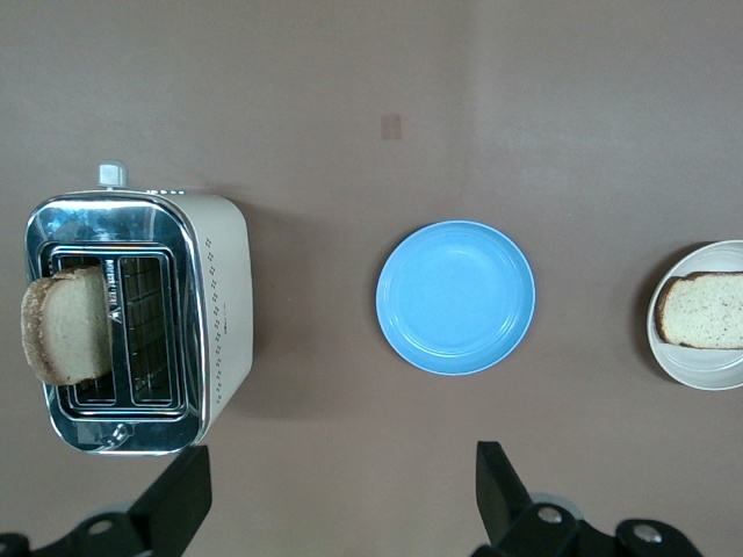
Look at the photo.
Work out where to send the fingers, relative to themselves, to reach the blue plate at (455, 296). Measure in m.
0.112 right, then 0.009 up, then 0.415 forward
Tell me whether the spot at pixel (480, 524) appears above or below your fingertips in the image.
below
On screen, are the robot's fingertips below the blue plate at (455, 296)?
yes
